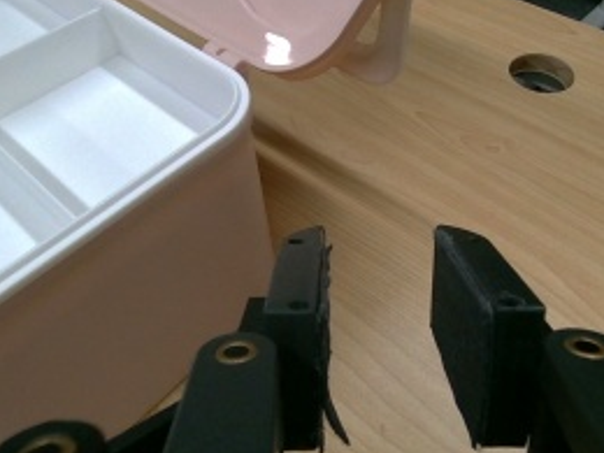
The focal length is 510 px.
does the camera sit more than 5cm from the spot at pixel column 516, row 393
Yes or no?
yes

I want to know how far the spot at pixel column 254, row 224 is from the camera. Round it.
22cm

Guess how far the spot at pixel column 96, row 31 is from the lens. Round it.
24cm

